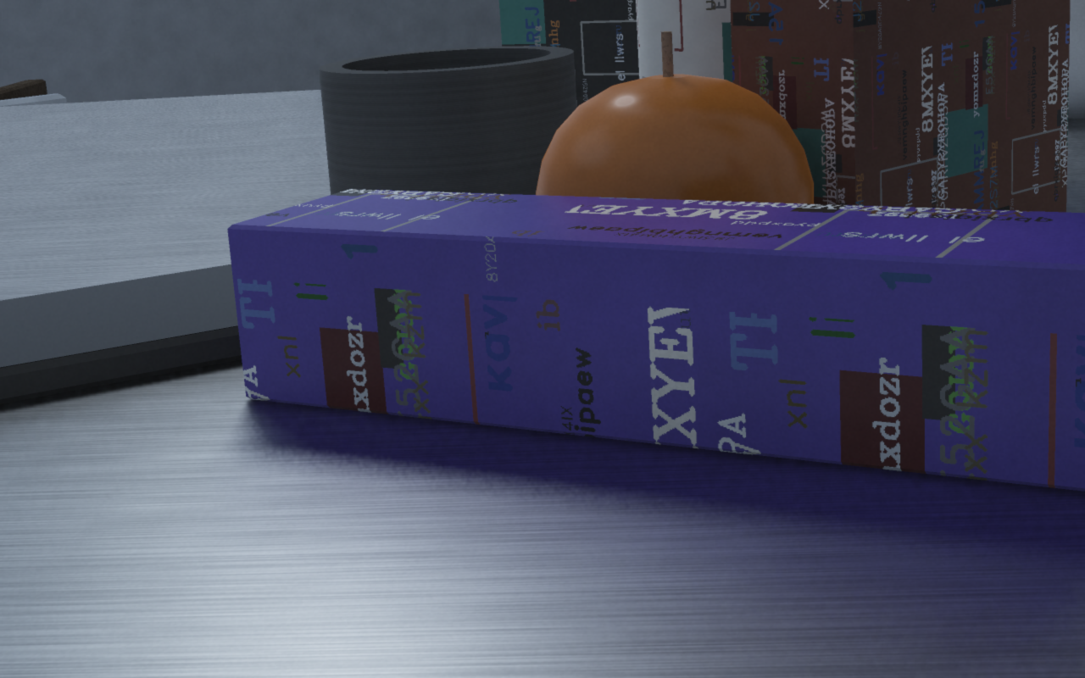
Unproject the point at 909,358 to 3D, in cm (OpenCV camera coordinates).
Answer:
(6.3, 0.3, 28.4)

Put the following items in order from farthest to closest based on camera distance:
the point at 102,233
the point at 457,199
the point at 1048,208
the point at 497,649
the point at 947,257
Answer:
1. the point at 102,233
2. the point at 1048,208
3. the point at 457,199
4. the point at 947,257
5. the point at 497,649

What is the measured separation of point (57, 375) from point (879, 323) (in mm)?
188

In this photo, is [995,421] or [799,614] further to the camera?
[995,421]

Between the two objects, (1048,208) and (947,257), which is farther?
(1048,208)

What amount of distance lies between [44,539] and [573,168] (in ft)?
0.47

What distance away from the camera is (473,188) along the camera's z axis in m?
0.57

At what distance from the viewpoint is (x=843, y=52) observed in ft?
1.26

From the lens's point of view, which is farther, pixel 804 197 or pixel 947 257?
pixel 804 197

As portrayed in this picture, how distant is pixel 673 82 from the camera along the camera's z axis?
37.4cm

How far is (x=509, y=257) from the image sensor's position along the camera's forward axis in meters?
0.32

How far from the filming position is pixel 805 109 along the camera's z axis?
39.6 cm

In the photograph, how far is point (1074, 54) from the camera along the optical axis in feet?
2.15

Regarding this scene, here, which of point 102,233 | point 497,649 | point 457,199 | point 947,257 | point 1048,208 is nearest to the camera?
point 497,649

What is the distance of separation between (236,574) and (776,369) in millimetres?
101

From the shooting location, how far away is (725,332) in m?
0.30

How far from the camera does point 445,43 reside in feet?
13.65

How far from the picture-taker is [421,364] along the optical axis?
1.098 ft

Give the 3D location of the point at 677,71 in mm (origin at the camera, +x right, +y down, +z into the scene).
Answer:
(39, -76, 473)

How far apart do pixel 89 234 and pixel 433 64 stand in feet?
0.49

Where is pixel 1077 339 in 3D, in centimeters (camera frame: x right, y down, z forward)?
(8.7, 0.0, 27.0)

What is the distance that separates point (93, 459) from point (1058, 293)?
184 mm

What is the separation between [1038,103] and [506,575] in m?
0.24
